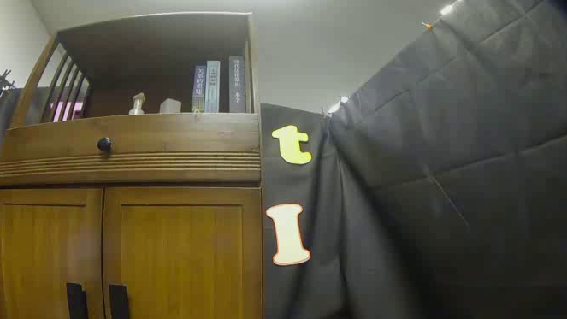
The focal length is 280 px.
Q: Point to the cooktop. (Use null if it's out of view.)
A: null
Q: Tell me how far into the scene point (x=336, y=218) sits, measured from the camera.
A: 129.9 cm
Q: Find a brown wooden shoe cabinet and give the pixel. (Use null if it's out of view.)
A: (x=128, y=274)
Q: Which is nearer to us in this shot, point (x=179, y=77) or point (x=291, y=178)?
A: Point (x=179, y=77)
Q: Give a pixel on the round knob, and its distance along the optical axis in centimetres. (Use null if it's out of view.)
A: (x=104, y=144), 41.1 cm
